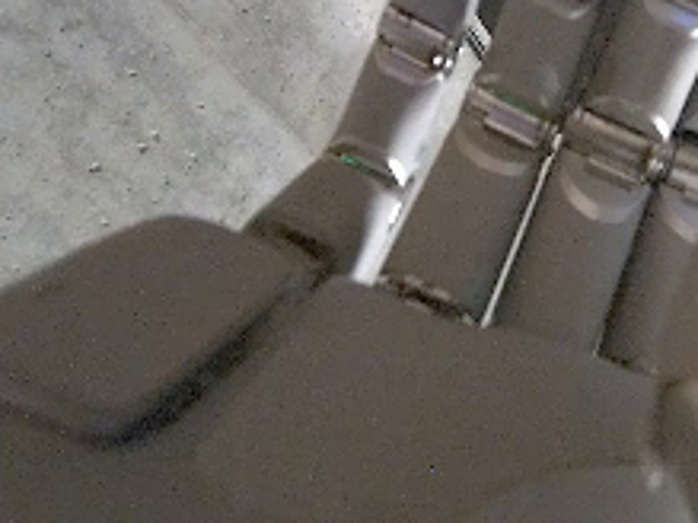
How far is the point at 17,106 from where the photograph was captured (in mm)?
619

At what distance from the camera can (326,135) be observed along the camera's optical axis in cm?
83.4

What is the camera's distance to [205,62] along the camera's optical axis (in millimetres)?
725

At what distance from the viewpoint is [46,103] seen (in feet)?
2.072

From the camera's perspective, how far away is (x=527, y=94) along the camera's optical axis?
0.355ft

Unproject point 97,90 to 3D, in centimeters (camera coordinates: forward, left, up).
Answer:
(65.7, 18.6, 13.0)

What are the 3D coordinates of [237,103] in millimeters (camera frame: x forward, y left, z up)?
(754, 99, 144)

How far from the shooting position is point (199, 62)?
2.364ft

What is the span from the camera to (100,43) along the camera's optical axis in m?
0.656

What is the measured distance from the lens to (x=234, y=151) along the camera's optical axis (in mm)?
755

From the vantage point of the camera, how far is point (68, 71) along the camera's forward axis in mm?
642
